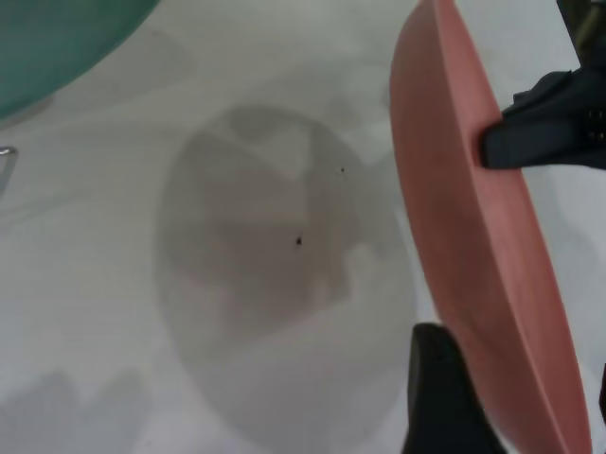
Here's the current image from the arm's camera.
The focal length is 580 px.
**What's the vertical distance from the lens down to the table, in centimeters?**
The lens's height over the table is 26.4 centimetres.

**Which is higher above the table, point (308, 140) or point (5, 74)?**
Of point (308, 140) and point (5, 74), point (5, 74) is higher.

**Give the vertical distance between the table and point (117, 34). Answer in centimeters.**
Relative to the table, the height of point (117, 34) is 7.1 centimetres.

